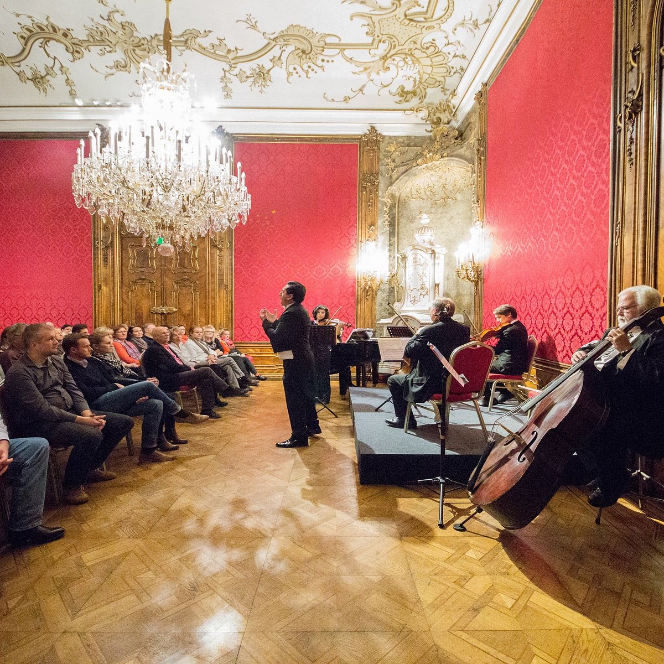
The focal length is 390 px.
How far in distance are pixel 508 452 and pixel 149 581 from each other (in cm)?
175

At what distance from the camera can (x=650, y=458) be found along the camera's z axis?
7.48 ft

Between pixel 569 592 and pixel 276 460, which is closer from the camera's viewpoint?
pixel 569 592

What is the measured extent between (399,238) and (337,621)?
6.67 metres

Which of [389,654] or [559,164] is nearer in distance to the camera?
[389,654]

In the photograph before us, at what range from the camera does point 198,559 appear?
188 cm

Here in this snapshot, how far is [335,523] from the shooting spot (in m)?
2.22

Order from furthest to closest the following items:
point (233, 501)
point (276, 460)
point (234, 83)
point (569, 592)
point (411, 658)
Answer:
point (234, 83) > point (276, 460) > point (233, 501) > point (569, 592) > point (411, 658)

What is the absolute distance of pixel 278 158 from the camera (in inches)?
289

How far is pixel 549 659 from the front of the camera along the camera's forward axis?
4.34 ft

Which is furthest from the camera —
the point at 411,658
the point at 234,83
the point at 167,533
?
the point at 234,83

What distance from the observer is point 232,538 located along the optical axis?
207cm

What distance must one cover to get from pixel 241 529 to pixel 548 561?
155 centimetres

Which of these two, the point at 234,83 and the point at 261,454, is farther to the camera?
the point at 234,83

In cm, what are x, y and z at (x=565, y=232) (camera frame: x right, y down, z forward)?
(217, -93, 365)

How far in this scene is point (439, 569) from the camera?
1.81 meters

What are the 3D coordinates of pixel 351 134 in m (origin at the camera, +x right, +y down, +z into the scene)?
(0.36, -3.66, 7.26)

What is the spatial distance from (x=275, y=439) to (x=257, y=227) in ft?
15.5

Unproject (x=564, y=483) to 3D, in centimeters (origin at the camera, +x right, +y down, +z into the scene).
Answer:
(154, 101, 260)

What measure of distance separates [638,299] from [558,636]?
171cm

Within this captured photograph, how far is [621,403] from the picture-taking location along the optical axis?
2043 millimetres

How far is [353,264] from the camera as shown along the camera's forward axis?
7.33 metres

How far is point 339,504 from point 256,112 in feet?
23.0
